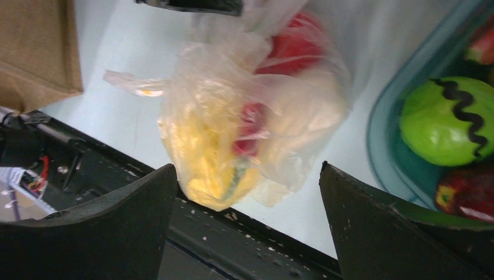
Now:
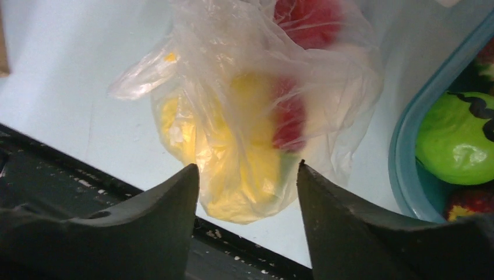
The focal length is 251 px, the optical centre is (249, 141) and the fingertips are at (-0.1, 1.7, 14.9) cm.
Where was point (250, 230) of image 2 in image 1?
[258, 211]
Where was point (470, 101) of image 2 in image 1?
[444, 85]
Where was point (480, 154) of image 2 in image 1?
[453, 134]
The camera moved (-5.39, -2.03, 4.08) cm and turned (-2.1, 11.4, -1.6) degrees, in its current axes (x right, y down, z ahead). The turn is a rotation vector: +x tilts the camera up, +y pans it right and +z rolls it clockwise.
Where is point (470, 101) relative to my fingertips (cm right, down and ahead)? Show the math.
In image 1: (444, 85)
Lens distortion: small
With the camera's turn undone = (444, 85) rotated by (2.1, -11.4, 1.6) degrees = (376, 87)
Parallax in x = 376 - 470 = -94 px
Pixels from centre = 376 - 249 = 127 px
Depth = (focal length × move right - pixels from centre × move ahead) / parallax = (251 × (-5.39) - 127 × 4.08) / (-94) = (-1352.89 - 518.16) / (-94) = -1871.05 / (-94) = 19.9 cm
Right of the camera ≈ 17.8 cm
Down from the camera ≈ -3.2 cm
Offset = (right, down, depth) - fingertips = (17.8, -3.2, 19.9) - (-0.1, 1.7, 14.9) = (17.9, -4.9, 5.0) cm
Would the fingertips close on that exact spot? no
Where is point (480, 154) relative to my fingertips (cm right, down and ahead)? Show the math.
In image 1: (453, 134)
Lens distortion: small
With the camera's turn undone = (453, 134) rotated by (2.1, -11.4, 1.6) degrees = (381, 131)
Parallax in x = 381 - 480 = -99 px
Pixels from centre = 381 - 249 = 132 px
Depth = (focal length × move right - pixels from centre × move ahead) / parallax = (251 × (-5.39) - 132 × 4.08) / (-99) = (-1352.89 - 538.56) / (-99) = -1891.45 / (-99) = 19.1 cm
Right of the camera ≈ 17.8 cm
Down from the camera ≈ 1.1 cm
Offset = (right, down, depth) - fingertips = (17.8, 1.1, 19.1) - (-0.1, 1.7, 14.9) = (17.9, -0.6, 4.2) cm
Would the fingertips close on that exact spot? no
